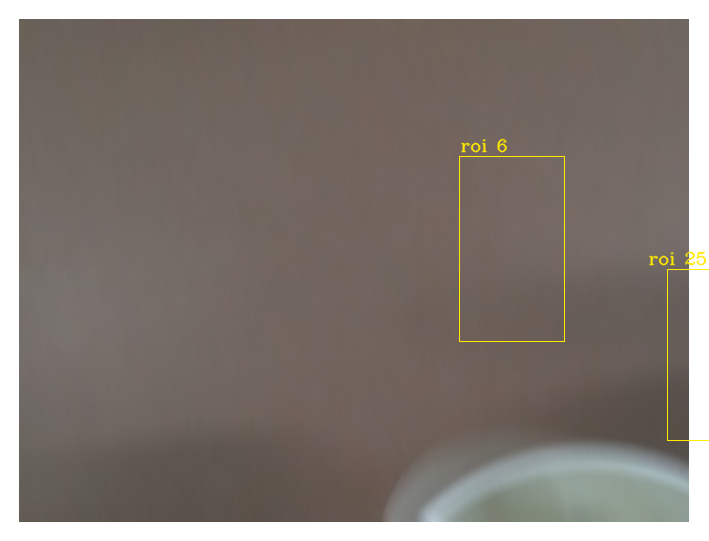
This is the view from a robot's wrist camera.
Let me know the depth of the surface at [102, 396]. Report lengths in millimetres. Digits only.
326
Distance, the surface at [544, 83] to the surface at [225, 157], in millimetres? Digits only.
131
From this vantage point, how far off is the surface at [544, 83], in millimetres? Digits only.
333
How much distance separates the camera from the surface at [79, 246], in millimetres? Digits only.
329
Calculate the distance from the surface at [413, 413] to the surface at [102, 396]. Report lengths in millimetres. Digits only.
122
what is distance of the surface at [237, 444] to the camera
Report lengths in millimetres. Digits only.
325
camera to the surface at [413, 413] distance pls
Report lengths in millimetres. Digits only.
326
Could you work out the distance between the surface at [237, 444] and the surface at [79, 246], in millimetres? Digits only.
99
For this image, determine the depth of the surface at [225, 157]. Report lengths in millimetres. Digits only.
331
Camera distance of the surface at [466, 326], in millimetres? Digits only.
328
